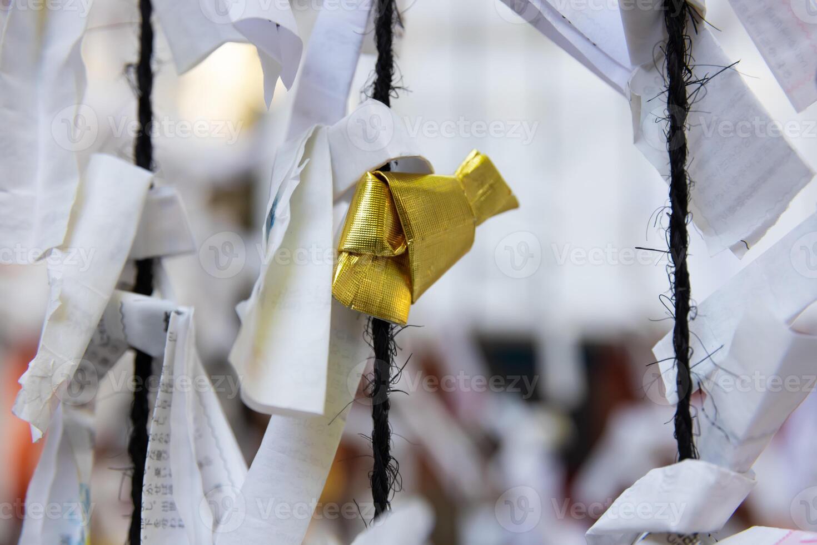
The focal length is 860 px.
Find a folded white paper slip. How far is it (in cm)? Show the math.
Pixel: (308, 257)
Edge pixels: (259, 409), (359, 105)
Apparent span = √((359 − 259)² + (409 − 105)²) = 320 px
Real span ≈ 6.9 cm
Distance = focal length × real span / apparent span = 860 × 6.9 / 320 = 18.5 cm
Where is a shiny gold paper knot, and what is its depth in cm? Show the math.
Pixel: (412, 233)
Edge pixels: (335, 297), (492, 164)
Apparent span = √((492 − 335)² + (297 − 164)²) = 206 px
Real span ≈ 4.5 cm
Distance = focal length × real span / apparent span = 860 × 4.5 / 206 = 18.8 cm
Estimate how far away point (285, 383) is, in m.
0.17
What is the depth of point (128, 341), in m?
0.22
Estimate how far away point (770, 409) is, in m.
0.18
